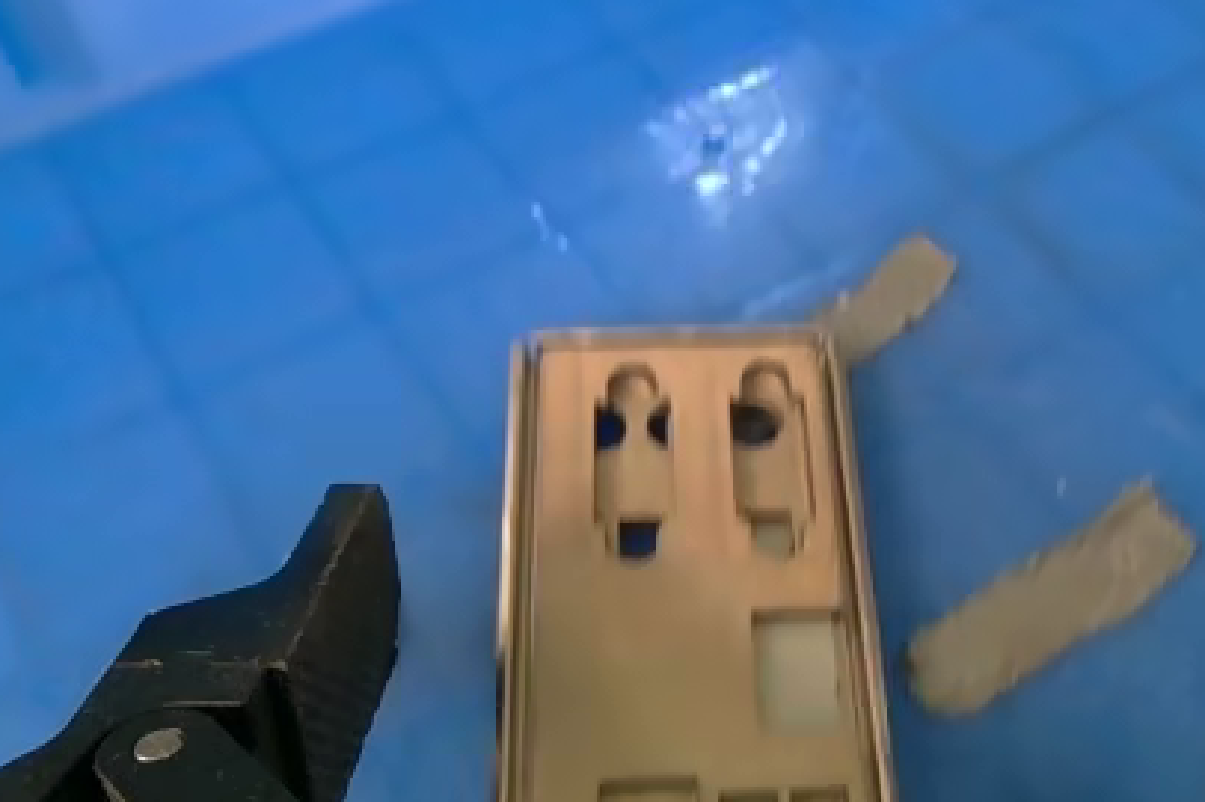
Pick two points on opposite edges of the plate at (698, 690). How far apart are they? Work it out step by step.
True span ≈ 4.5 cm
Edges: (500, 702), (882, 682)
Span in pixels = √((882 - 500)² + (702 - 682)²) = 383 px
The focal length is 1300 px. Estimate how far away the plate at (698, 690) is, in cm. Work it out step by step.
Distance from the camera = focal length · true span / span in pixels = 1300 · 4.5 / 383 = 15.3 cm
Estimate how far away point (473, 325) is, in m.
0.189
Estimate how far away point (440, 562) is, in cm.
16.8
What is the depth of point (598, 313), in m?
0.192
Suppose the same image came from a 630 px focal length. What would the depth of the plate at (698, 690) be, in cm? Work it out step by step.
Distance from the camera = focal length · true span / span in pixels = 630 · 4.5 / 383 = 7.4 cm
